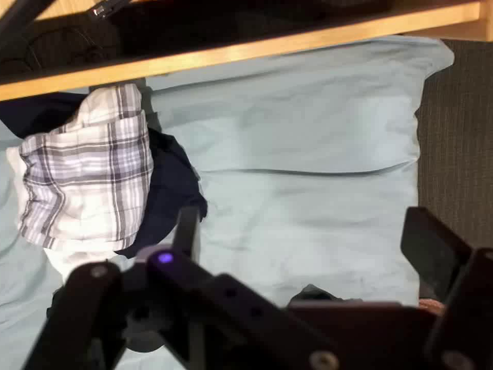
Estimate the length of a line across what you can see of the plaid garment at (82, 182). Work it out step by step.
Physical size ≈ 20.0 cm
Edges: (73, 117), (93, 251)
Size in pixels = √((93 - 73)² + (251 - 117)²) = 135 px
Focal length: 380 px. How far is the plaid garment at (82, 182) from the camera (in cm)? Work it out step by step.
Distance = focal length × physical size / size in pixels = 380 × 20.0 / 135 = 56.3 cm
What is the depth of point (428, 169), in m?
1.329
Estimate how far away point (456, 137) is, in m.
1.283
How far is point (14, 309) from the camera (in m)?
0.784
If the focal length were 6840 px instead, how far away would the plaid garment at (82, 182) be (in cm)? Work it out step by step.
Distance = focal length × physical size / size in pixels = 6840 × 20.0 / 135 = 1013.3 cm
